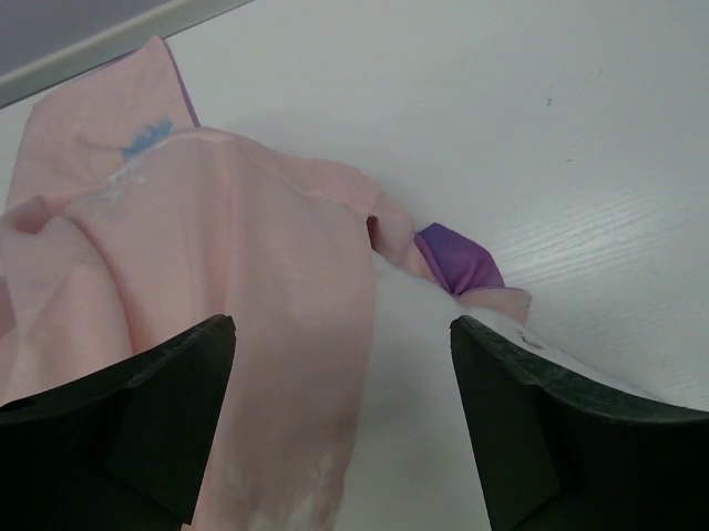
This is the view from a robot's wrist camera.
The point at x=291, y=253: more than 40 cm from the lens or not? nope
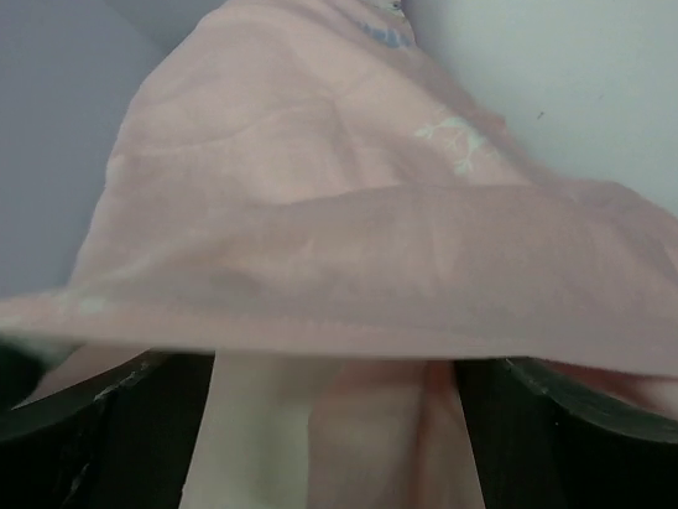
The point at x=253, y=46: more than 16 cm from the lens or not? yep
